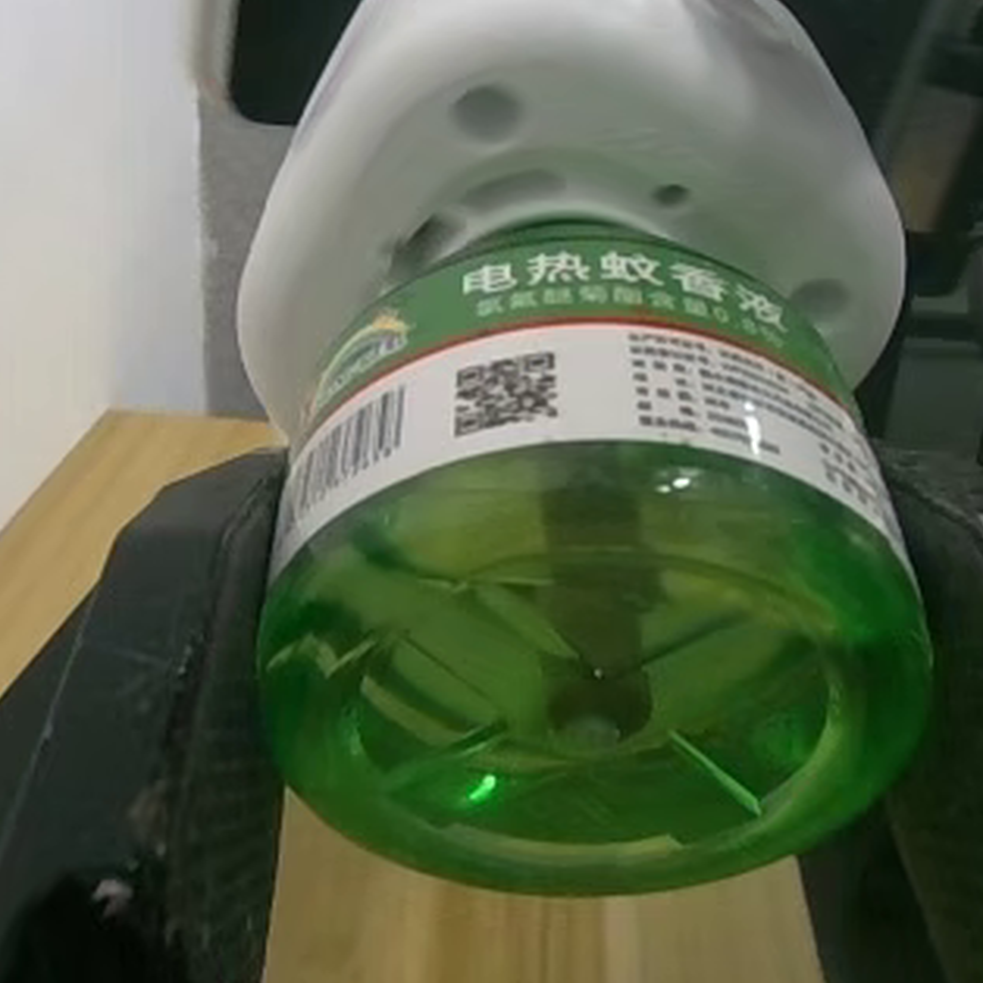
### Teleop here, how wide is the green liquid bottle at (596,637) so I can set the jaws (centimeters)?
Probably around 3.7 centimeters.

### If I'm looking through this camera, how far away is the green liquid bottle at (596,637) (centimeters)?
7.3 centimeters or so.

